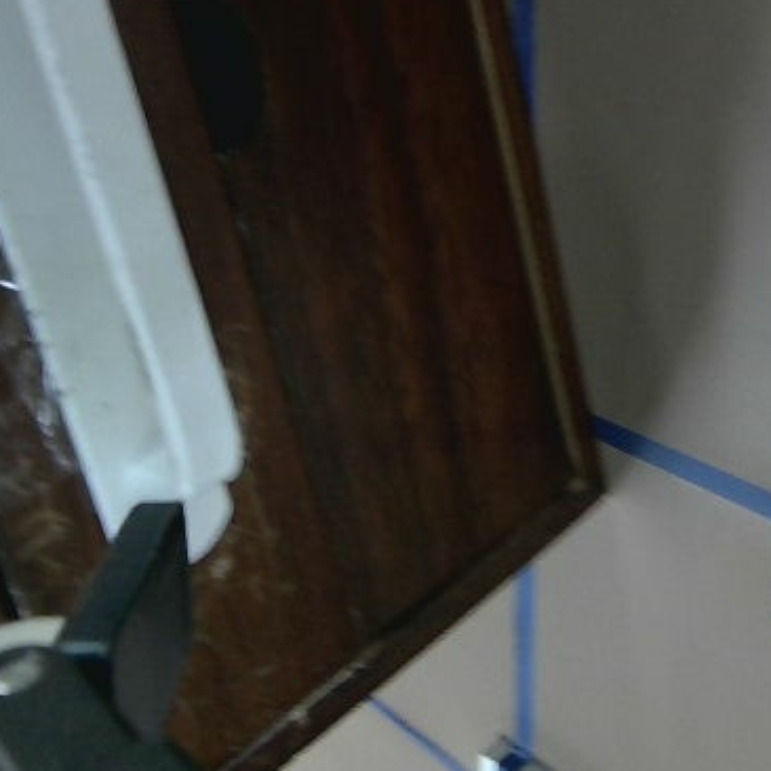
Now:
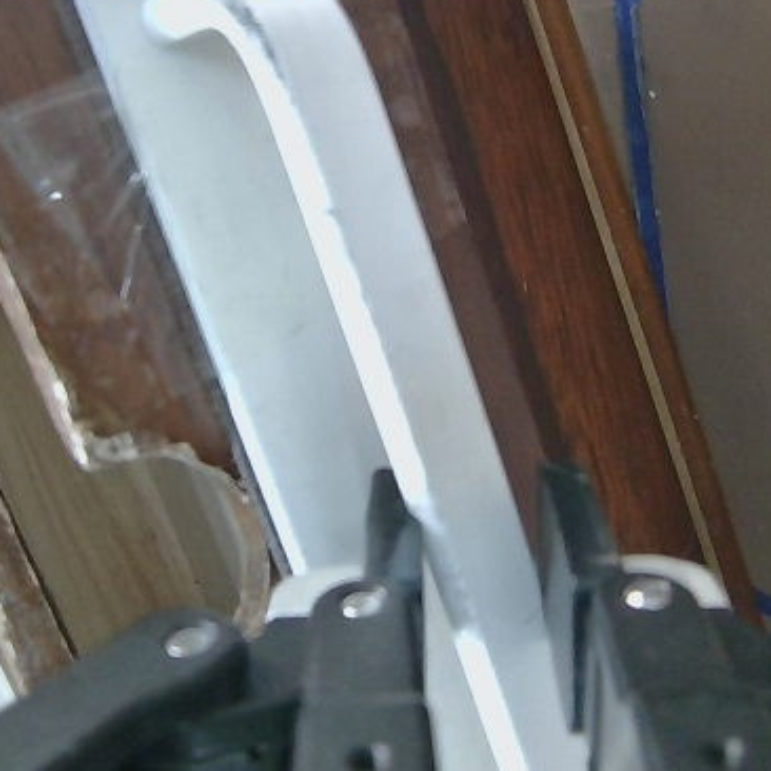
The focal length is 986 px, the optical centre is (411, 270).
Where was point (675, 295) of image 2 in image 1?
[542, 108]
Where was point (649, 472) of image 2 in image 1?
[505, 280]
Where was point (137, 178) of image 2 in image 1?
out of view
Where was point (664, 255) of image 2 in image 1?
[536, 65]
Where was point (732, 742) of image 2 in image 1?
on the gripper
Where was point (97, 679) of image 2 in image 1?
on the gripper
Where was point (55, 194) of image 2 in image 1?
out of view
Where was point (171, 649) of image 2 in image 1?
on the gripper
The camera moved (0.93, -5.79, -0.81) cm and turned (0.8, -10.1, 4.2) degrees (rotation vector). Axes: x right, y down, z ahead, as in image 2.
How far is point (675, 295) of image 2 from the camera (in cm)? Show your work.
Same point in image 1: (542, 108)
Lens distortion: small
With the camera's turn undone = (542, 108) rotated by (-0.8, 10.1, -4.2) degrees = (712, 100)
Parallax in y = 100 - 295 = -195 px
Pixels from centre = 100 - 270 = -170 px
Depth = (focal length · move down - pixels from centre · move ahead) / parallax = (986 · (-5.79) - (-170) · (-0.81)) / (-195) = (-5708.94 - 137.7) / (-195) = -5846.64 / (-195) = 30.0 cm
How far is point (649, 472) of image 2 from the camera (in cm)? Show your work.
Same point in image 1: (505, 280)
Lens distortion: small
With the camera's turn undone = (505, 280) rotated by (-0.8, 10.1, -4.2) degrees = (686, 281)
Parallax in y = 281 - 472 = -191 px
Pixels from centre = 281 - 270 = 11 px
Depth = (focal length · move down - pixels from centre · move ahead) / parallax = (986 · (-5.79) - 11 · (-0.81)) / (-191) = (-5708.94 - (-8.91)) / (-191) = -5700.03 / (-191) = 29.8 cm
